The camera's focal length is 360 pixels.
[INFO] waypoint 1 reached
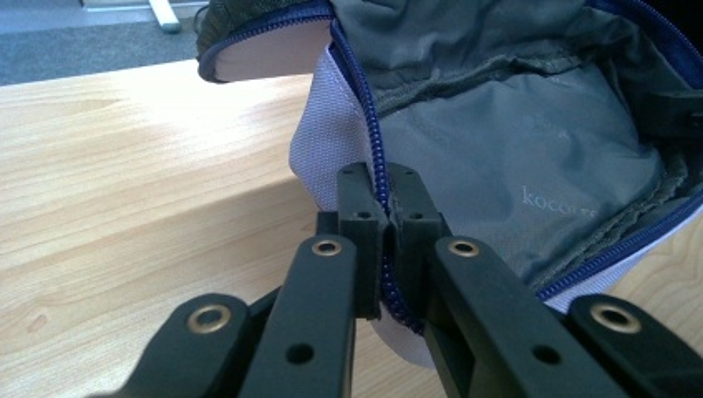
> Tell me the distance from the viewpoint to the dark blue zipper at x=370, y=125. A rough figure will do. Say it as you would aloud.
eleven centimetres
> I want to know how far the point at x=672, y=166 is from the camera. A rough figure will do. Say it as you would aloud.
nineteen centimetres
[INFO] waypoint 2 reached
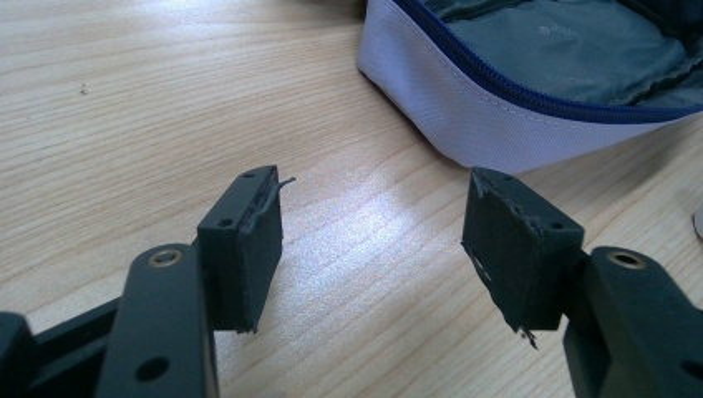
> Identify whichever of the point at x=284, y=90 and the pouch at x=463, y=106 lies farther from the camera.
the point at x=284, y=90
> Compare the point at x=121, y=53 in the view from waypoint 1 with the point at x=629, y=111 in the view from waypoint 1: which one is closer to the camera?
the point at x=629, y=111 in the view from waypoint 1
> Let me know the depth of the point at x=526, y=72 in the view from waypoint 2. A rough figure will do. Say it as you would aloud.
nineteen centimetres
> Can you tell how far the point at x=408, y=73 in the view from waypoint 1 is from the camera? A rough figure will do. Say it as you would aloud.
eighteen centimetres
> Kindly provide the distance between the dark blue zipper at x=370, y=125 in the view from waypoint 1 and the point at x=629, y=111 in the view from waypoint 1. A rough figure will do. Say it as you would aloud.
eighteen centimetres
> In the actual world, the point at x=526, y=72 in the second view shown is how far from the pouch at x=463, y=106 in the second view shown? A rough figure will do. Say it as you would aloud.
nine centimetres
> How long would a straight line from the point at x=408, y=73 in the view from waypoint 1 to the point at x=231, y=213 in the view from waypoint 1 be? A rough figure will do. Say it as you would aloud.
fifteen centimetres
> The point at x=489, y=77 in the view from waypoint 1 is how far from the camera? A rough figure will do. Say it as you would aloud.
twenty centimetres
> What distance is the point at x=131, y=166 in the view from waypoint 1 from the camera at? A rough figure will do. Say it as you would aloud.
twenty-six centimetres
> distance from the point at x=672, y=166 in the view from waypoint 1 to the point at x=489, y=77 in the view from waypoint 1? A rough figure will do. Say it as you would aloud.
eleven centimetres
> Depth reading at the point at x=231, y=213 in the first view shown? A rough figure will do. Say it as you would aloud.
twenty-five centimetres
